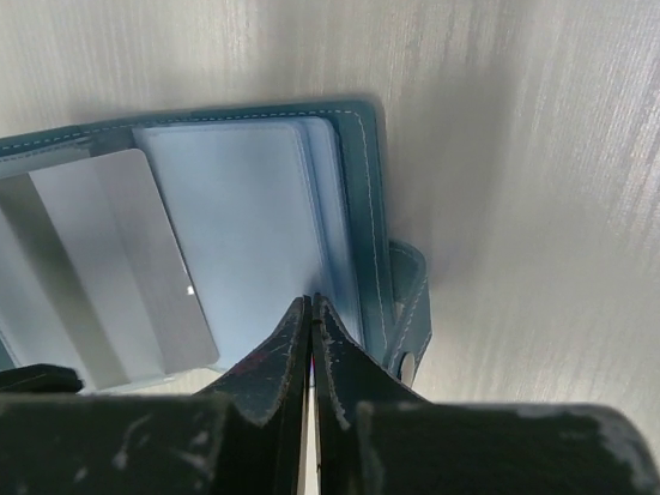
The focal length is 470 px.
Operator: Depth reading at the spot at column 506, row 12? Roughly is fine.
Robot: approx. 4 inches
Operator: What's the depth to the spot at column 393, row 55? Roughly is fine.
Robot: approx. 5 inches
Operator: Compared with the spot at column 368, row 16, is the spot at column 64, row 164 closer to the camera?
Robot: no
Operator: Distance of the spot at column 95, row 263 relative to the spot at column 506, row 12? Roughly is fine.
Robot: approx. 6 inches
Operator: Could you estimate how far the spot at column 111, row 382 is from the camera? Roughly is fine.
Robot: approx. 7 inches
Operator: Seen from the camera, which is farther off, the spot at column 238, row 16 or the spot at column 95, row 263?
Robot: the spot at column 95, row 263
